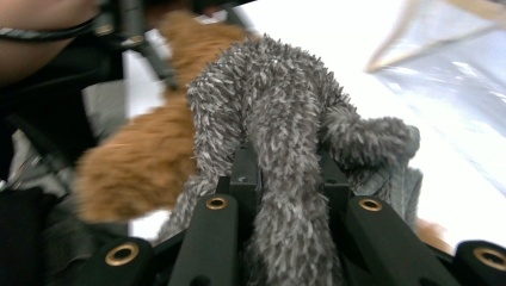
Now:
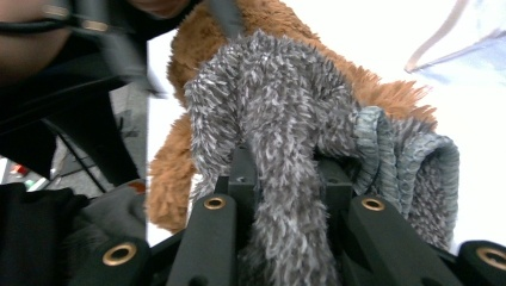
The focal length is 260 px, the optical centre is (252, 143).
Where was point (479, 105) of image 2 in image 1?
[423, 101]
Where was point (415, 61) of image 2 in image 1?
[372, 63]
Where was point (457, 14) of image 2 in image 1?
[403, 24]
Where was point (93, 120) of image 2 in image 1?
[66, 118]
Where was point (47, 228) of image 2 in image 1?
[23, 222]
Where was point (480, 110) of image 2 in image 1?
[424, 105]
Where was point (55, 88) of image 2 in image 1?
[26, 84]
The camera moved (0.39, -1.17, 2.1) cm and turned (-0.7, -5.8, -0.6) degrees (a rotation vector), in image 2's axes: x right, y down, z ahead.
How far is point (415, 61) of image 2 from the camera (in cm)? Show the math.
In image 1: (372, 63)
Lens distortion: small
Corrected for the turn = (372, 63) rotated by (0.7, 5.8, 0.6) degrees = (407, 56)
Disparity in x = 407 - 415 = -8 px, too small to triangulate
Depth by eye ≈ 27.2 cm
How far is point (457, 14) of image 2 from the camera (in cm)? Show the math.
In image 1: (403, 24)
Lens distortion: small
Corrected for the turn = (403, 24) rotated by (0.7, 5.8, 0.6) degrees = (443, 14)
Disparity in x = 443 - 457 = -14 px
Pixels from centre = 443 - 252 = 191 px
Depth = (focal length · move right - pixels from centre · move ahead) / disparity = (260 · 0.39 - 191 · 2.1) / (-14) = (101.4 - 401.1) / (-14) = -299.7 / (-14) = 21.4 cm
